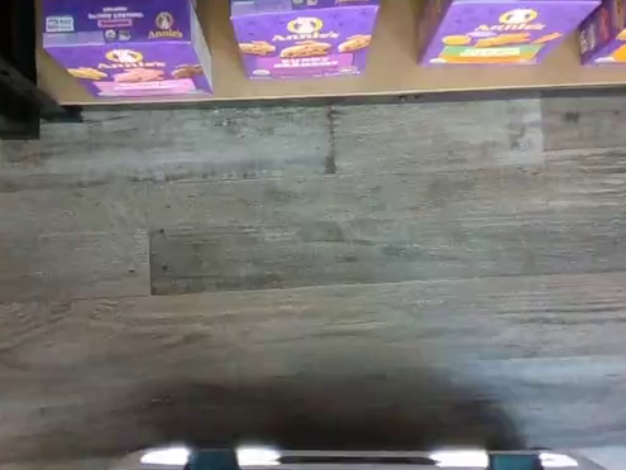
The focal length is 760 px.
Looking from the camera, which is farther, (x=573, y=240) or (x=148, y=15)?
(x=573, y=240)

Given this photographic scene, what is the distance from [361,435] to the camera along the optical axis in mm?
932

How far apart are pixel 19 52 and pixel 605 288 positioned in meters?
0.748

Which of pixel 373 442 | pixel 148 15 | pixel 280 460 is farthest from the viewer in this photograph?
pixel 373 442

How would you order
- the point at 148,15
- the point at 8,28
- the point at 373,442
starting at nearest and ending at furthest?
the point at 148,15, the point at 8,28, the point at 373,442

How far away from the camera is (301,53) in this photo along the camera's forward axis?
823mm

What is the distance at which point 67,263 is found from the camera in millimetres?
955

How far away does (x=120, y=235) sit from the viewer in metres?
0.959

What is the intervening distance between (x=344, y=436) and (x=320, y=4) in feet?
1.676

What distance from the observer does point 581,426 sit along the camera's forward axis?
93.6 cm

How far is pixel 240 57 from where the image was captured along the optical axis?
912 mm

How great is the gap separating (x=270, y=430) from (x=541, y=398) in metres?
0.334

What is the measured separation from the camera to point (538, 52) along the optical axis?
861 mm

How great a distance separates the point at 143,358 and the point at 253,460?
1.184 feet

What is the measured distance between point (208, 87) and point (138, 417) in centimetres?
41.0

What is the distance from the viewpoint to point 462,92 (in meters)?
0.982

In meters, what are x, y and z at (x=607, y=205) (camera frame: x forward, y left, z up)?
(0.967, -0.367, 0.037)

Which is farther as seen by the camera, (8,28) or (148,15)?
(8,28)

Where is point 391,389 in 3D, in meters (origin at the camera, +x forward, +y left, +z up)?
(0.938, -0.096, -0.190)

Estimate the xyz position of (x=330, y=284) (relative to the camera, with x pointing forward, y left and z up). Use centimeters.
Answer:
(95.2, -2.2, -6.3)

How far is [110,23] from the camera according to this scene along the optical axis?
0.706m

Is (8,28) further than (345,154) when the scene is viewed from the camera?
No

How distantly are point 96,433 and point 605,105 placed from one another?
756mm
